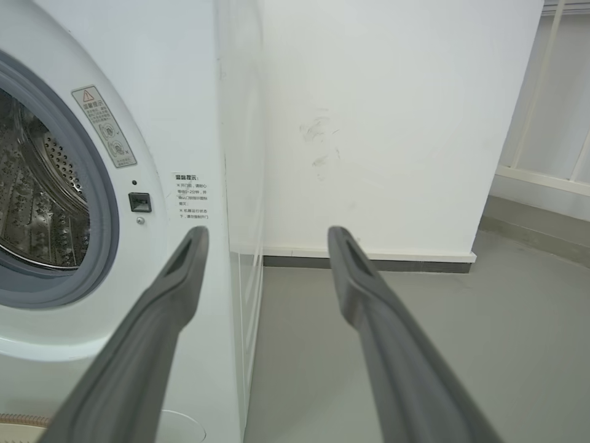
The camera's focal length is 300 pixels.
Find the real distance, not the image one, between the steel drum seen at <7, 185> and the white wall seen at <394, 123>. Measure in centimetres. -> 96.9 centimetres
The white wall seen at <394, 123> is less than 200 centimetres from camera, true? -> yes
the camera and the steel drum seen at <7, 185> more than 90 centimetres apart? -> no
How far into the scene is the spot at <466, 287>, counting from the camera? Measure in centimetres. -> 100.3 centimetres
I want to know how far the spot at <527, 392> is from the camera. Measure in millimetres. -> 676 millimetres
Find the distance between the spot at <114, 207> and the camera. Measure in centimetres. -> 32.3 centimetres
